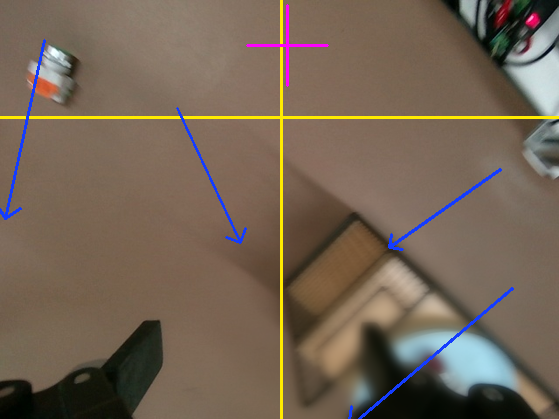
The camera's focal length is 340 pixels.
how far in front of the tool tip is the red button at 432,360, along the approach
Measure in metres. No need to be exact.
I'd say 0.21 meters.
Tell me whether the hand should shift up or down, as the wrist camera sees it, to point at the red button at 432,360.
Camera frame says down.
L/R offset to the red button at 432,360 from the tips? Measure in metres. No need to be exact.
About 0.18 meters to the right.
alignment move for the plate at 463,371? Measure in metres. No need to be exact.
About 0.22 meters to the right and 0.14 meters down.
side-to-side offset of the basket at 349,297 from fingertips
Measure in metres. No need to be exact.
Around 0.08 meters to the right.
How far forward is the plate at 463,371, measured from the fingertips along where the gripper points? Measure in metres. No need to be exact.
Around 0.22 meters to go.
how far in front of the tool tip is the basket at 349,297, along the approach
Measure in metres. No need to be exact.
Looks like 0.20 meters.
